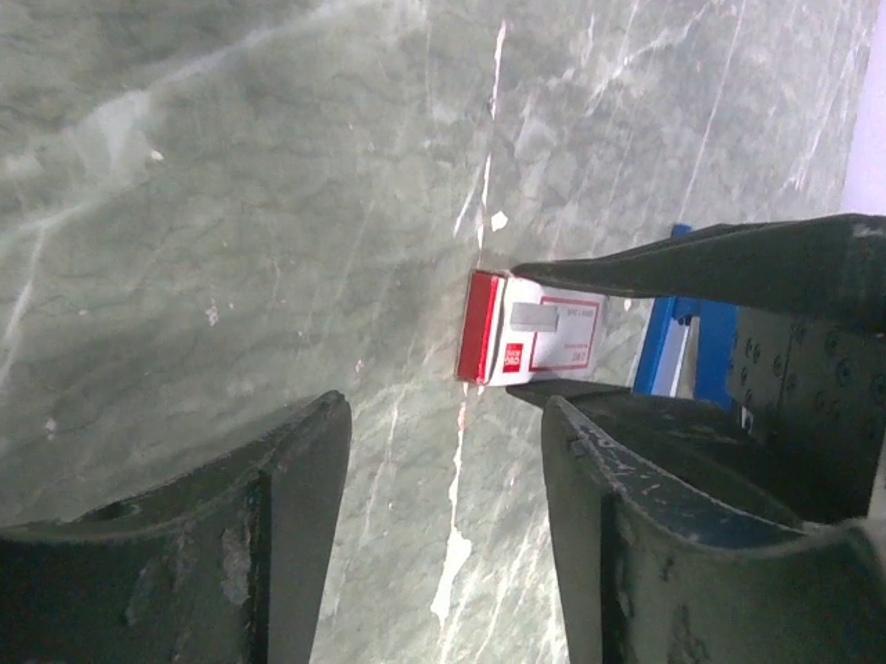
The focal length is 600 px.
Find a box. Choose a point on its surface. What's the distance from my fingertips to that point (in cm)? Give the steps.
Where the fingertips would meet: pixel (443, 406), depth ≈ 14.9 cm
Box: pixel (532, 324), depth ≈ 20.9 cm
Ahead = object depth - fingertip depth = 20.9 - 14.9 = 6.0 cm
Right of the fingertips ≈ 2.9 cm
Down from the fingertips ≈ -2.1 cm
Total distance = sqrt(ahead^2 + right^2 + down^2) = sqrt(6.0^2 + 2.9^2 + (-2.1)^2) = 7.0 cm
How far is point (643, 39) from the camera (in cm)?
26.1
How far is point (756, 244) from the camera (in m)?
0.144
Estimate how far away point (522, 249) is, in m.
0.221
